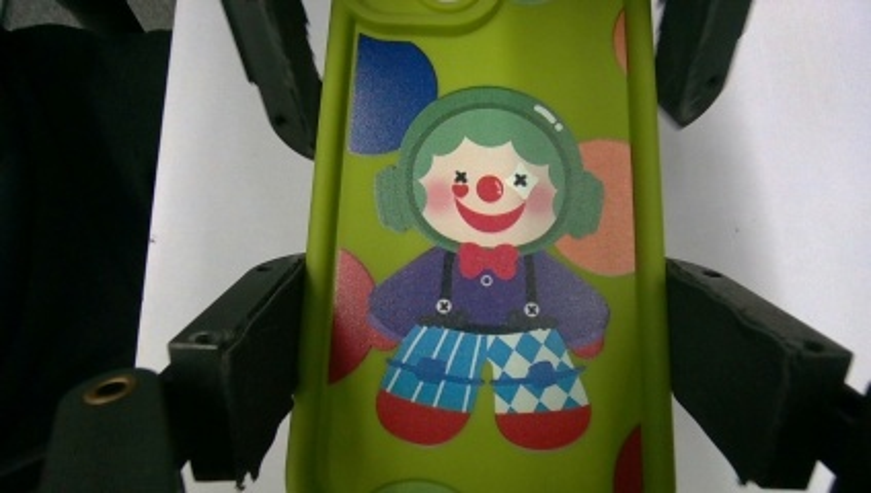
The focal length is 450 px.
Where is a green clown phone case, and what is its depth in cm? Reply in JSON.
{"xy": [485, 364], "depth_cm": 7.8}
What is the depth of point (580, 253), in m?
0.08
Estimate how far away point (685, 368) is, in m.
0.07
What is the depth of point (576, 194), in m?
0.08
